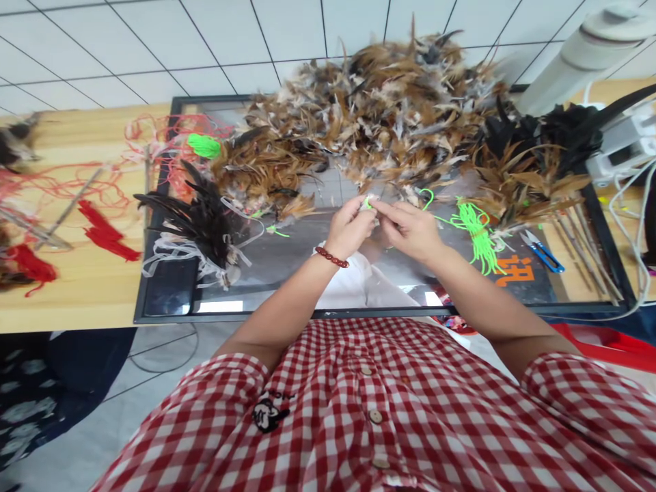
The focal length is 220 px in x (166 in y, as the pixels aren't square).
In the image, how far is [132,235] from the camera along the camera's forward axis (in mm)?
430

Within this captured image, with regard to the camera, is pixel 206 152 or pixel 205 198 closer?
pixel 205 198

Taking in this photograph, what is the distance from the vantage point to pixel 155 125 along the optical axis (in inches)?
18.35

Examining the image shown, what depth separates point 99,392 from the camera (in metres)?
0.668

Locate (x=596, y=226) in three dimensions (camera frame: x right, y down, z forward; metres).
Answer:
(0.466, -0.045, 0.342)

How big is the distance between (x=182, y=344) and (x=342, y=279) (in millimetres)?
1242

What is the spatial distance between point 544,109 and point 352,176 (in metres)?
0.404

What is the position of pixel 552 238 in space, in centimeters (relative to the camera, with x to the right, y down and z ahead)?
(39.6, -1.8, 35.2)

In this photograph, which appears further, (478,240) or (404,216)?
(478,240)

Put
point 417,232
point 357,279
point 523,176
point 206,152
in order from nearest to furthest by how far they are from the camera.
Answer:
point 417,232
point 523,176
point 206,152
point 357,279

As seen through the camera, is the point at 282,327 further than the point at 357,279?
No

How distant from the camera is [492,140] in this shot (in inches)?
14.77

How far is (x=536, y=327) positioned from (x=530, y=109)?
520 millimetres

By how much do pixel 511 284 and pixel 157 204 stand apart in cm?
59.8

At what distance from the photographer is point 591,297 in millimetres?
326

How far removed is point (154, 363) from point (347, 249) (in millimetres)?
1599

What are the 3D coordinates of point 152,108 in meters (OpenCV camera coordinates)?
(-0.357, -0.373, 0.475)

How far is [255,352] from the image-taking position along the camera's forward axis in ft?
0.924

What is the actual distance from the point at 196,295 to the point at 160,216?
196 mm

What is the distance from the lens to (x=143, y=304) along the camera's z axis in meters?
0.375

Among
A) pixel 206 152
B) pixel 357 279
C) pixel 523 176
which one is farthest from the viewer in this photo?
pixel 357 279

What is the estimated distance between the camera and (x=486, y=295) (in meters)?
0.271

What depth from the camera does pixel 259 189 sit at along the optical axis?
1.159 feet
